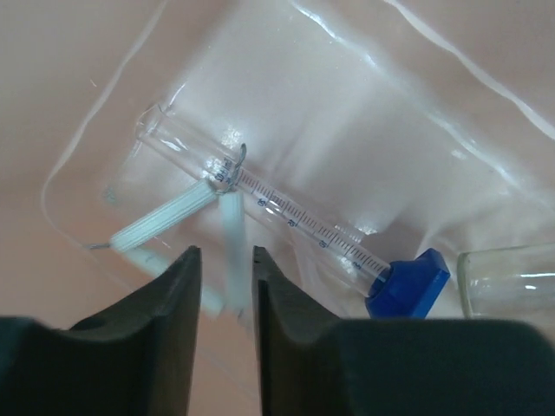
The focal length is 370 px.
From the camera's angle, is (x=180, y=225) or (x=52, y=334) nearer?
(x=52, y=334)

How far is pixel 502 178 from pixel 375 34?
98 millimetres

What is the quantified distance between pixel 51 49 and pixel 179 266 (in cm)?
18.2

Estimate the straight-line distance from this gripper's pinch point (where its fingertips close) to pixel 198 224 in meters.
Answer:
0.079

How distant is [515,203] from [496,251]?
2.7 centimetres

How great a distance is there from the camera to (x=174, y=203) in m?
0.207

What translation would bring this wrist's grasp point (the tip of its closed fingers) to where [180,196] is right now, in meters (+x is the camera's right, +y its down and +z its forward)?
(-0.035, -0.025, 0.060)

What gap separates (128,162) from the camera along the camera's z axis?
0.218 meters

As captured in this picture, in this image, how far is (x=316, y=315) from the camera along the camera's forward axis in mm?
80

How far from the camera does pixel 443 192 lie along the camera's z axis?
0.672ft

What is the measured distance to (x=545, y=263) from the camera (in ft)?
0.671

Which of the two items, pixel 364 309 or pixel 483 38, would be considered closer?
pixel 483 38

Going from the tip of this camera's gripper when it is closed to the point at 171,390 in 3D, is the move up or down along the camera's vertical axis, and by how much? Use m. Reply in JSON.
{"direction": "down", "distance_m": 0.023}

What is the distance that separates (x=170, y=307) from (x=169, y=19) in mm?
177

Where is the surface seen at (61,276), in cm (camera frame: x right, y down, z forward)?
(-14.5, 4.6, 23.6)

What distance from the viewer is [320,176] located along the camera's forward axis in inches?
8.22

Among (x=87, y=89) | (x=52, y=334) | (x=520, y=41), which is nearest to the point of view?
(x=52, y=334)

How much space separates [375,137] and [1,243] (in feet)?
0.816

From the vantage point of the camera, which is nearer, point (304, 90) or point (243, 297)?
point (304, 90)

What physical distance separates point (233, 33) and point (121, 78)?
7.1cm

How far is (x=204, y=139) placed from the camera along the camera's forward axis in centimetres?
21.0

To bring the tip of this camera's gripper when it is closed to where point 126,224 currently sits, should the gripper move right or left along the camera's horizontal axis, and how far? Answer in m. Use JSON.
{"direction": "left", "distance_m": 0.074}

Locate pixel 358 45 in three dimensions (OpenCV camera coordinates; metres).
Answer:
(0.041, -0.084, 0.195)

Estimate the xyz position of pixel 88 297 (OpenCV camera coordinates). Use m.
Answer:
(-0.126, 0.060, 0.237)

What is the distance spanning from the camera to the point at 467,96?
0.642 feet

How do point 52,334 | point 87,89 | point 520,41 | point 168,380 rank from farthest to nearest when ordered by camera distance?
1. point 87,89
2. point 520,41
3. point 168,380
4. point 52,334

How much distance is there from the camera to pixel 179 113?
0.686ft
